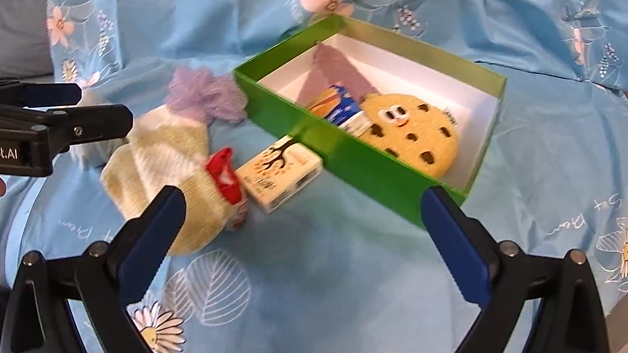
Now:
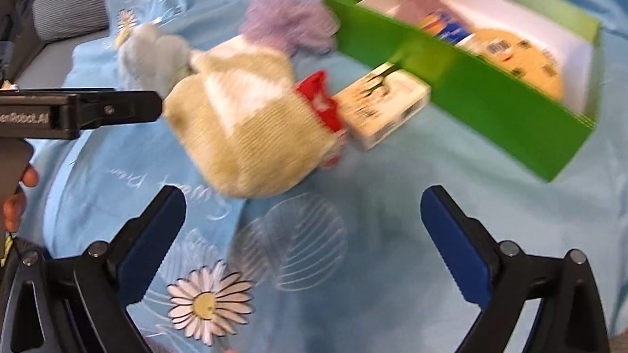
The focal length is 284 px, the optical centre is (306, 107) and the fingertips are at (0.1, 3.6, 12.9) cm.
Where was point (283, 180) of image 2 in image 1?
[197, 242]
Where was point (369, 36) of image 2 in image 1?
[273, 111]
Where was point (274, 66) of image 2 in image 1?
[191, 139]
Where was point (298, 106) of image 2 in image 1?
[205, 183]
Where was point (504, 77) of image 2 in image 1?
[381, 155]
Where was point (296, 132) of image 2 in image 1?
[204, 205]
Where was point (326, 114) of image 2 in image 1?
[229, 188]
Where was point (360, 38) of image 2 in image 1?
[265, 112]
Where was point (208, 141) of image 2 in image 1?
[138, 209]
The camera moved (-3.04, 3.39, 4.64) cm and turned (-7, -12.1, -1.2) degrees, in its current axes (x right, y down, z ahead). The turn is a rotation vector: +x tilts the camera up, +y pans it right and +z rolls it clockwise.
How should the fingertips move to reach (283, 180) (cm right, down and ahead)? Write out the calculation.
In image 1: (197, 242)
Lens distortion: too large to triangulate
Depth ~ 16.4 cm
Right of the camera = (x - centre x) * depth / focal length = (283 - 306) * 16.4 / 284 = -1.3 cm
Down from the camera = (y - centre y) * depth / focal length = (180 - 107) * 16.4 / 284 = 4.2 cm
Offset = (right, down, depth) - fingertips = (-1.3, 4.2, 16.4) - (0.1, 3.6, 12.9) = (-1.4, 0.6, 3.5) cm
Between the fingers? no
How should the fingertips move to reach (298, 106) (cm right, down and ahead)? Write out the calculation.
In image 1: (205, 183)
Lens distortion: too large to triangulate
Depth ~ 18.7 cm
Right of the camera = (x - centre x) * depth / focal length = (298 - 306) * 18.7 / 284 = -0.5 cm
Down from the camera = (y - centre y) * depth / focal length = (106 - 107) * 18.7 / 284 = -0.1 cm
Offset = (right, down, depth) - fingertips = (-0.5, -0.1, 18.7) - (0.1, 3.6, 12.9) = (-0.6, -3.7, 5.8) cm
Between the fingers? no
